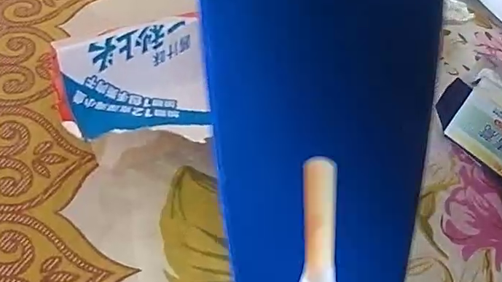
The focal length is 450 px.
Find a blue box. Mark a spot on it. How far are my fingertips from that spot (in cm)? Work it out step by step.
Where the fingertips would meet: at (313, 277), depth ≈ 13.1 cm
Blue box: at (319, 6), depth ≈ 4.3 cm
Forward = object depth − fingertip depth = 4.3 − 13.1 = -8.8 cm
Right of the fingertips ≈ 0.1 cm
Down from the fingertips ≈ -5.0 cm
Total distance = √(forward² + right² + down²) = √((-8.8)² + 0.1² + (-5.0)²) = 10.1 cm
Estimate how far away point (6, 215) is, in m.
0.17
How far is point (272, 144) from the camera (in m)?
0.05
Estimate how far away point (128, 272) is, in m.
0.18
